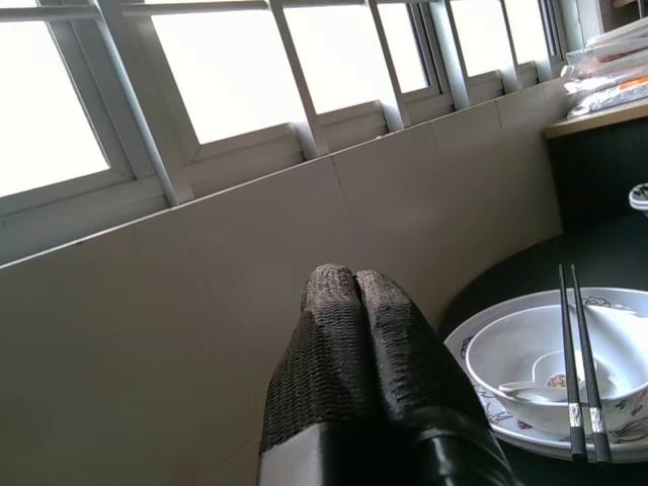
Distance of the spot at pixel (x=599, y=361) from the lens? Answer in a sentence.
Looking through the camera, the spot at pixel (x=599, y=361) is about 33.4 centimeters away.

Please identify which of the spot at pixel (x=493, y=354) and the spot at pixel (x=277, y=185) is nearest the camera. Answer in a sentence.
When the spot at pixel (x=493, y=354) and the spot at pixel (x=277, y=185) are compared by distance to the camera, the closer is the spot at pixel (x=493, y=354).

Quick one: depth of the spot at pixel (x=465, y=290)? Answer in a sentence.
From where the picture was taken, the spot at pixel (x=465, y=290) is about 60.8 centimeters away.

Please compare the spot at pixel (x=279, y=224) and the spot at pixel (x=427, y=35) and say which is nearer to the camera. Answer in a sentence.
In the depth comparison of the spot at pixel (x=279, y=224) and the spot at pixel (x=427, y=35), the closer one is the spot at pixel (x=279, y=224).

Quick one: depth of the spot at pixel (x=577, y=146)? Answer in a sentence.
From where the picture was taken, the spot at pixel (x=577, y=146) is about 78.4 centimeters away.

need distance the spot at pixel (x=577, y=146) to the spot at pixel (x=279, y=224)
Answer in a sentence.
In the real scene, the spot at pixel (x=577, y=146) and the spot at pixel (x=279, y=224) are separated by 66.1 centimeters, point to point.

